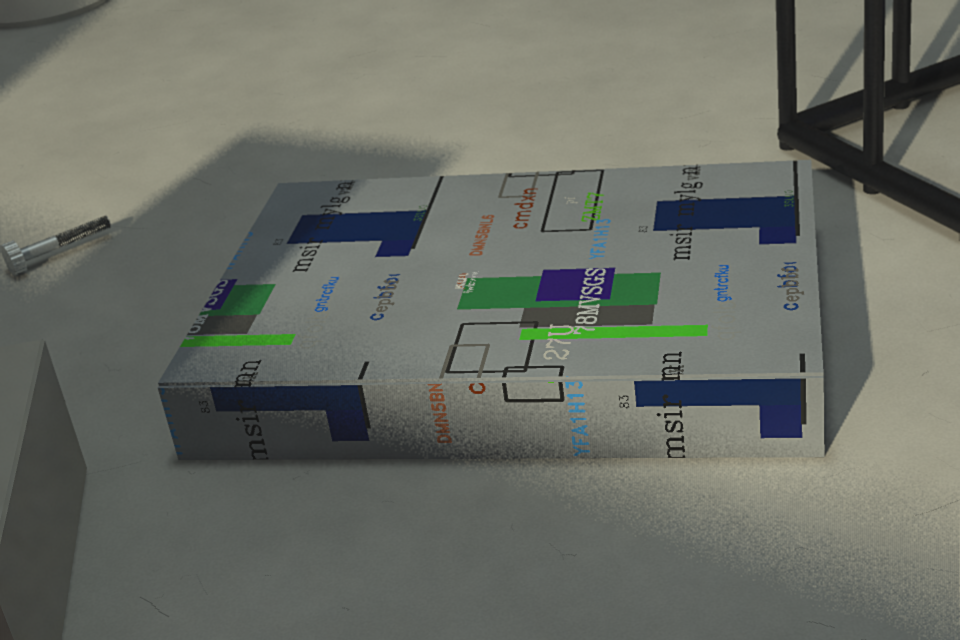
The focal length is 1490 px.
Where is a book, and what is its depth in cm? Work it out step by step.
Position in the image: (514, 320)
Edges: (197, 317), (819, 308)
Size in the image = √((819 − 197)² + (317 − 308)²) = 622 px
Actual size ≈ 17.4 cm
Depth = focal length × actual size / size in the image = 1490 × 17.4 / 622 = 41.7 cm
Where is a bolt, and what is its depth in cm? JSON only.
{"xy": [49, 244], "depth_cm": 52.4}
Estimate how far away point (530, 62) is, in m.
0.63
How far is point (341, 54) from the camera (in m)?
0.67
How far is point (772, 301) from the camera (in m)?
0.40
